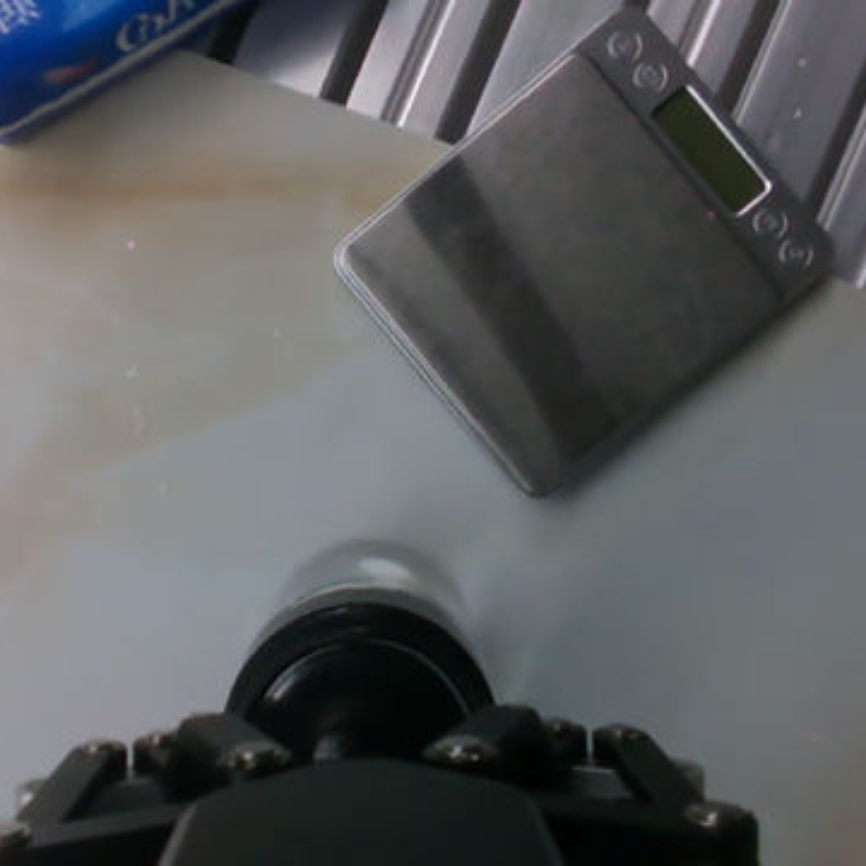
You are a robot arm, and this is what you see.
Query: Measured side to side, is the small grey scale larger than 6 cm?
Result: Yes.
